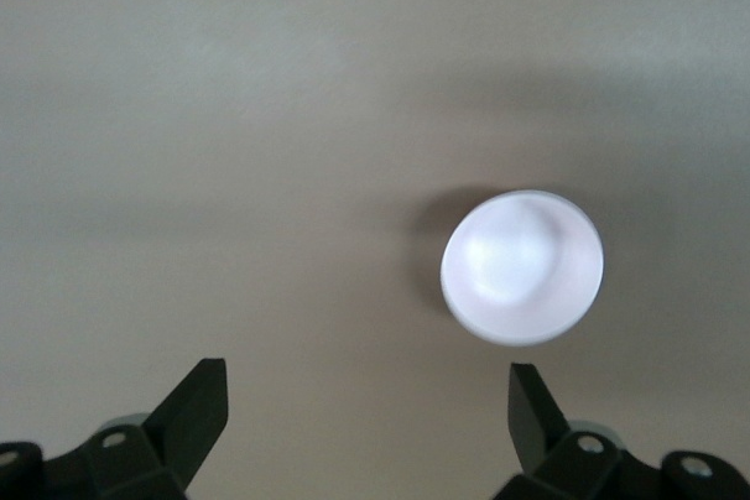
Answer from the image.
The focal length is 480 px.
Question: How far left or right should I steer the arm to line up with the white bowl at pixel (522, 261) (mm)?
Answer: right 112

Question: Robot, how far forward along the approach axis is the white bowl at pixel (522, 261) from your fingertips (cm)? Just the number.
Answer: 23.3

